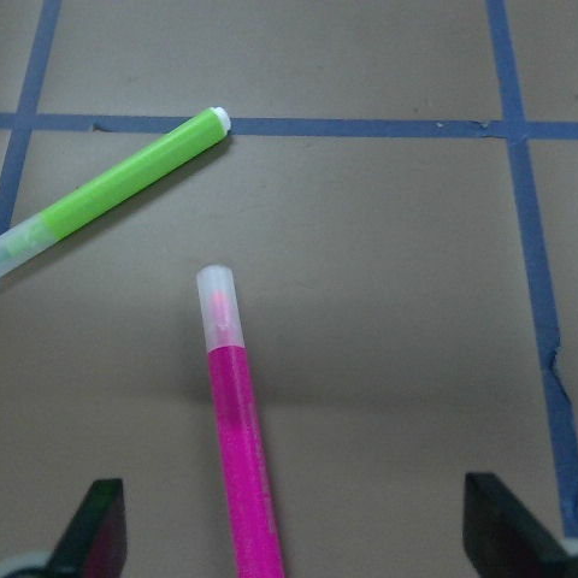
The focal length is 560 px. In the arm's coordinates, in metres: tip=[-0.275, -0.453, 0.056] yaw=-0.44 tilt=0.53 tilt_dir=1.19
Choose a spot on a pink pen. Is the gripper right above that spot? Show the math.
Pink pen: at (251, 508)
Spot straight below the gripper: (287, 501)
Error right in the image: about -0.013 m
Error up in the image: about -0.003 m
Image right, in the arm's axes = (cos(yaw), sin(yaw)) = (cos(-0.44), sin(-0.44)) = (0.905, -0.426)
Image up, in the arm's axes = (-sin(yaw), cos(yaw)) = (0.426, 0.905)
Move = error right * image right + error up * image up = -0.013 * (0.905, -0.426) + (-0.003) * (0.426, 0.905) = (-0.013, 0.003) m
New position = tip + move = (-0.275, -0.453) + (-0.013, 0.003) = (-0.288, -0.450) m
Length of the move = sqrt((-0.013)^2 + 0.003^2) = 0.013 m
Lined up (within 0.02 m)? 0.013 < 0.02, so yes
